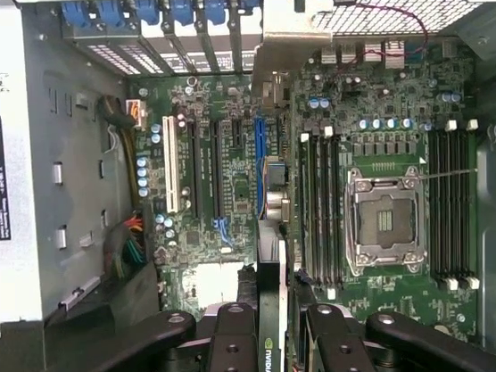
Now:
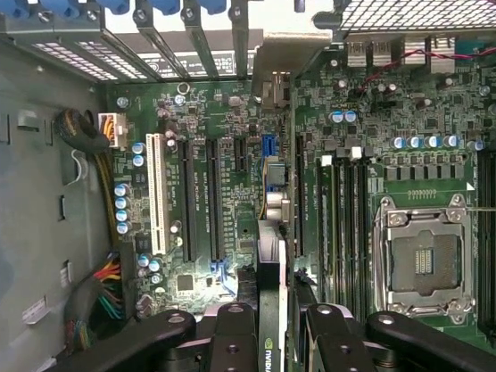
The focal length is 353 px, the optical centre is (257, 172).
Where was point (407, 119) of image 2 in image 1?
[370, 105]
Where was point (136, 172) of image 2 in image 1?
[154, 148]
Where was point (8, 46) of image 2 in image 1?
[72, 47]
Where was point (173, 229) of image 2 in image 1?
[183, 193]
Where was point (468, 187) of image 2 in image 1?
[421, 161]
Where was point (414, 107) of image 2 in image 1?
[376, 96]
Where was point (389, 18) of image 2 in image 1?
[349, 26]
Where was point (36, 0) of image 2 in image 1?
[94, 16]
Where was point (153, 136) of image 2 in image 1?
[168, 118]
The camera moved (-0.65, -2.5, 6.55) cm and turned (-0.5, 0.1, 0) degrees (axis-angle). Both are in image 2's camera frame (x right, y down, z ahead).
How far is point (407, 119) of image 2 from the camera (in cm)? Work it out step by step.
Match in image 1: (370, 105)
Lens distortion: small
Without the rotation = (370, 105) rotated by (0.5, -0.1, 0) degrees = (370, 102)
Disparity in x = 370 - 407 = -37 px
Pixels from centre = 370 - 257 = 113 px
Depth = (focal length * move right - pixels from centre * move ahead) / disparity = (353 * (-0.65) - 113 * 6.55) / (-37) = (-229.45 - 740.15) / (-37) = -969.6 / (-37) = 26.2 cm
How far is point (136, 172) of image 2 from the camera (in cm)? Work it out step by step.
Match in image 1: (154, 148)
Lens distortion: small
Without the rotation = (154, 148) rotated by (0.5, -0.1, 0) degrees = (153, 145)
Disparity in y = 145 - 172 = -27 px
Pixels from centre = 145 - 172 = -27 px
Depth = (focal length * move down - pixels from centre * move ahead) / disparity = (353 * (-2.5) - (-27) * 6.55) / (-27) = (-882.5 - (-176.85)) / (-27) = -705.65 / (-27) = 26.1 cm
